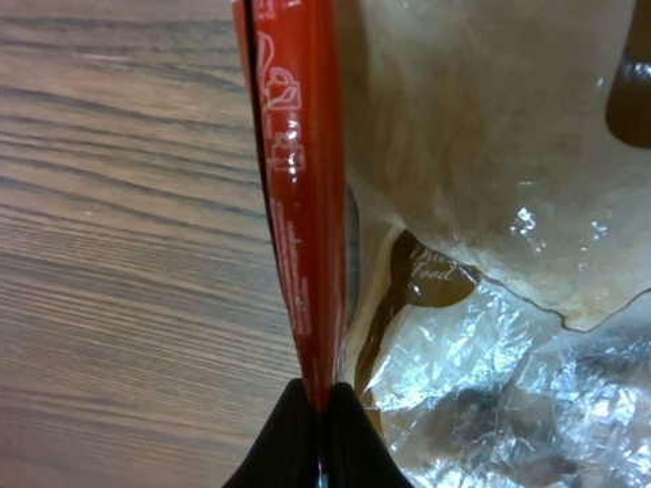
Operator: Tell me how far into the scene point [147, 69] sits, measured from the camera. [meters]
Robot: 0.100 meters
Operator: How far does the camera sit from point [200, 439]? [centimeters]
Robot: 21.7 centimeters
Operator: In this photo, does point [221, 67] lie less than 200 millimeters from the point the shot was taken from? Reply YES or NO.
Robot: YES
